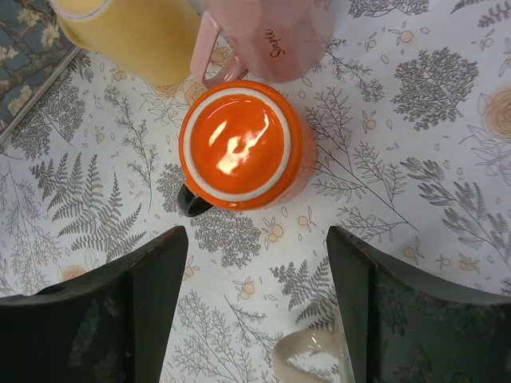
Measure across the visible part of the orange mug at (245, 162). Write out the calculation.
Real size ≈ 7.9 cm
Opposite edges: (236, 80), (251, 209)
Size in the image = √((251 − 236)² + (209 − 80)²) = 130 px
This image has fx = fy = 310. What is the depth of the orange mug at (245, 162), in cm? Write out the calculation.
Depth = focal length × real size / size in the image = 310 × 7.9 / 130 = 18.8 cm
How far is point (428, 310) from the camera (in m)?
0.062
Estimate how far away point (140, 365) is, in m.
0.093
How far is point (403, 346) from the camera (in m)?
0.073
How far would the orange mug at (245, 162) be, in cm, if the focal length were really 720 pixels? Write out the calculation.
Depth = focal length × real size / size in the image = 720 × 7.9 / 130 = 43.8 cm
